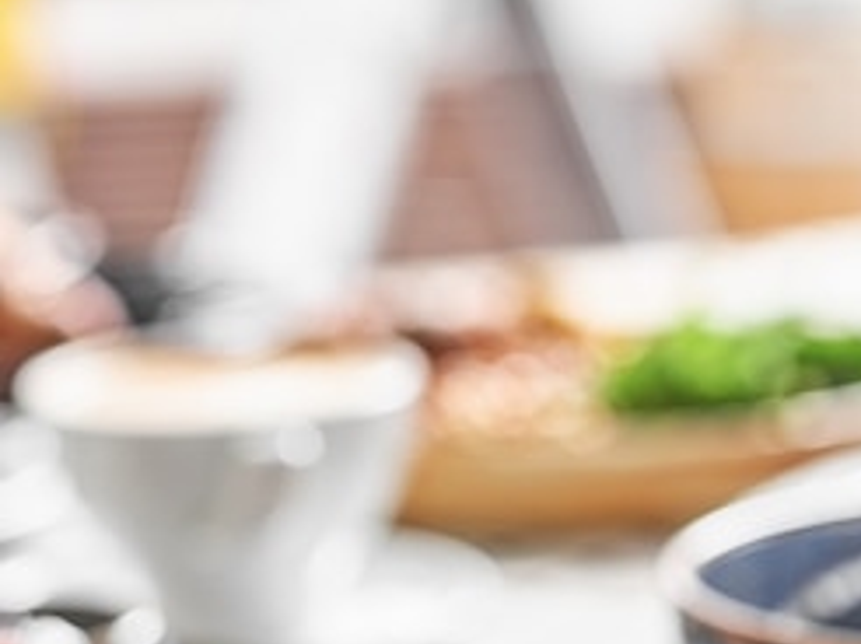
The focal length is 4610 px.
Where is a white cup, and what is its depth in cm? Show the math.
Location: (236, 477)
Opposite edges: (15, 379), (379, 540)
Size in the image = sqrt((379 - 15)^2 + (540 - 379)^2) = 398 px
True size ≈ 9.6 cm
Distance from the camera = focal length * true size / size in the image = 4610 * 9.6 / 398 = 111.2 cm
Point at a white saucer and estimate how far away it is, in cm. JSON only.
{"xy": [386, 614], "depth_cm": 114.8}
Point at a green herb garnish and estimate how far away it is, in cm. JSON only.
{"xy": [747, 365], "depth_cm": 127.3}
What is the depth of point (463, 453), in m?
1.25
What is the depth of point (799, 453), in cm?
124.0
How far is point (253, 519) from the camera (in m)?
1.10
